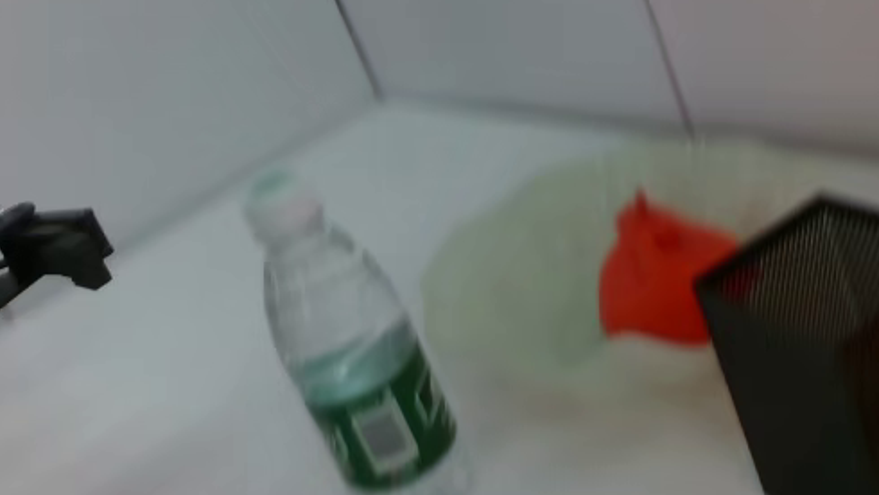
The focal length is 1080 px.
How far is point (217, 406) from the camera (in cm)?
67.9
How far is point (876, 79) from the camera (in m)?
0.646
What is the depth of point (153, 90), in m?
0.987
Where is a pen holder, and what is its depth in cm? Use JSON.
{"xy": [860, 361], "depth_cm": 35.8}
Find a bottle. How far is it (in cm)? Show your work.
Pixel: (352, 379)
Opposite edges: (292, 379), (409, 317)
Apparent size = √((409 − 292)² + (379 − 317)²) = 132 px
Actual size ≈ 5.9 cm
Distance = focal length × actual size ÷ apparent size = 1080 × 5.9 ÷ 132 = 48.3 cm
